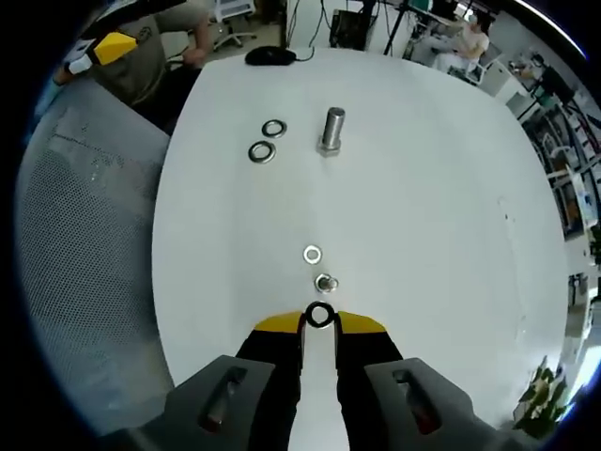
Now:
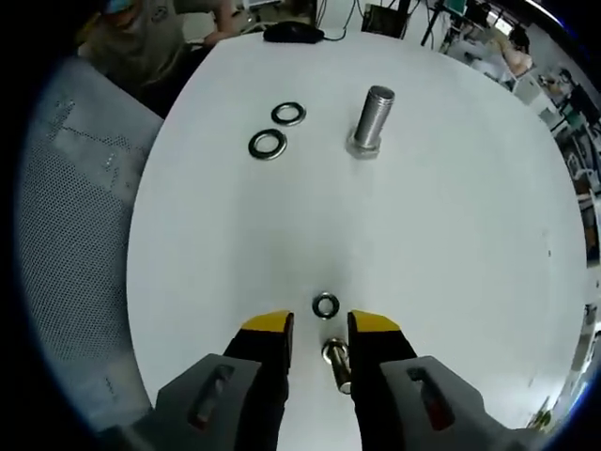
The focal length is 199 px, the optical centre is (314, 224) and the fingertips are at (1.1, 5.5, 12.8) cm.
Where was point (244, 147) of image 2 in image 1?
[244, 154]
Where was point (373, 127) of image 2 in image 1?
[333, 134]
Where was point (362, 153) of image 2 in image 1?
[327, 152]
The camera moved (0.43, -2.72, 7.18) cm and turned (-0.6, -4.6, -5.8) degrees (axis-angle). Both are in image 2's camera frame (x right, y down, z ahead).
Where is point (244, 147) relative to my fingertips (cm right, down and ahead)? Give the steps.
In image 1: (244, 154)
Lens distortion: small
Corrected for the turn = (244, 154) rotated by (0.6, 4.6, 5.8) degrees = (269, 147)
Parallax in x = 269 - 244 = 25 px
Pixels from centre = 269 - 314 = -45 px
Depth = (focal length × move right - pixels from centre × move ahead) / parallax = (199 × 0.43 - (-45) × 7.18) / 25 = (85.57 - (-323.1)) / 25 = 408.67 / 25 = 16.3 cm
Right of the camera ≈ -6.4 cm
Down from the camera ≈ -7.1 cm
Offset = (right, down, depth) - fingertips = (-6.4, -7.1, 16.3) - (1.1, 5.5, 12.8) = (-7.5, -12.6, 3.5) cm
Between the fingers? no
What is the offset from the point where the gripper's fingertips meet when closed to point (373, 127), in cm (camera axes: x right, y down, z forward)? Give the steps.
In image 1: (333, 134)
Lens distortion: too large to triangulate
Estimated depth ≈ 13.4 cm
Right of the camera ≈ 4.5 cm
Down from the camera ≈ -7.4 cm
Offset = (right, down, depth) - fingertips = (4.5, -7.4, 13.4) - (1.1, 5.5, 12.8) = (3.4, -12.9, 0.6) cm
Between the fingers? no
